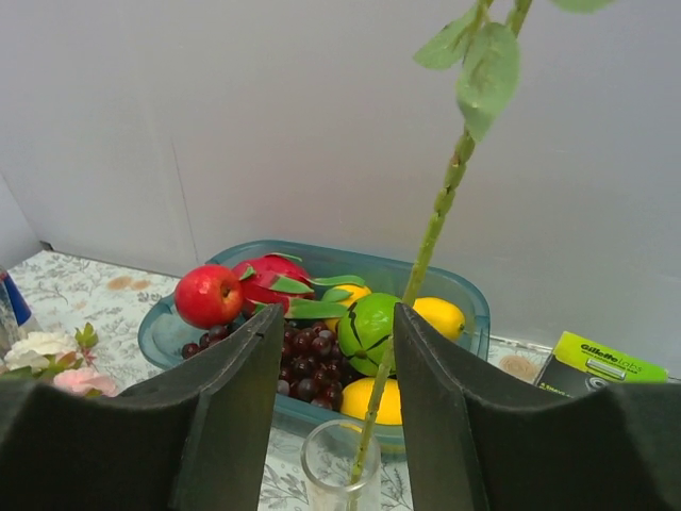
**what is distance of point (625, 252) to the camera
[centimetres]**
approximately 44.6 cm

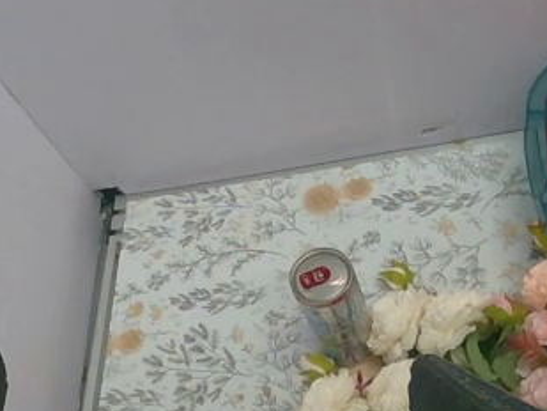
**what is distance of point (22, 185) to the camera
[centimetres]**
approximately 70.8 cm

